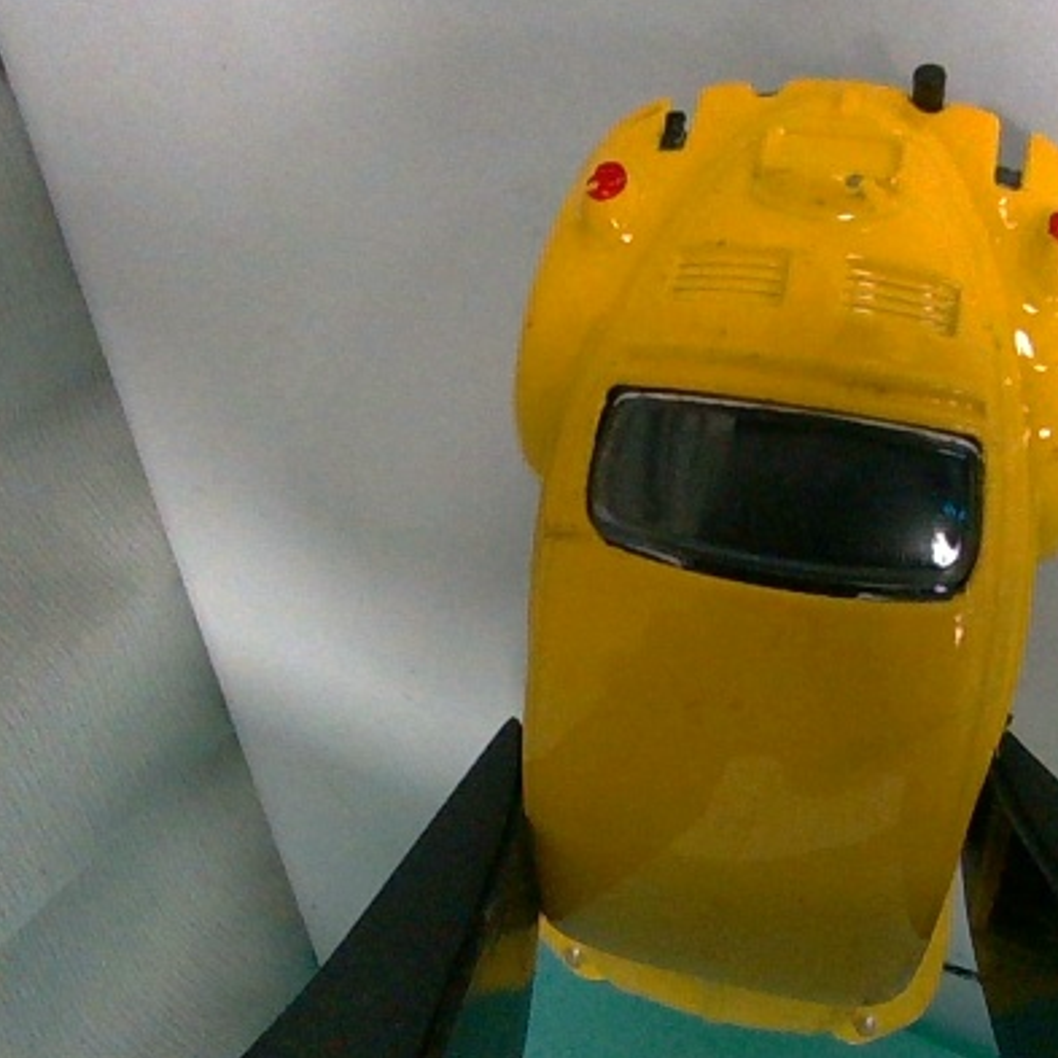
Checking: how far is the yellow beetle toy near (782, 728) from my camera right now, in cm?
Around 7.5 centimetres
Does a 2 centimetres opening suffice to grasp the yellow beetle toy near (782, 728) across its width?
Nope
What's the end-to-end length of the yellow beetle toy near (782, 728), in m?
Around 0.076 metres
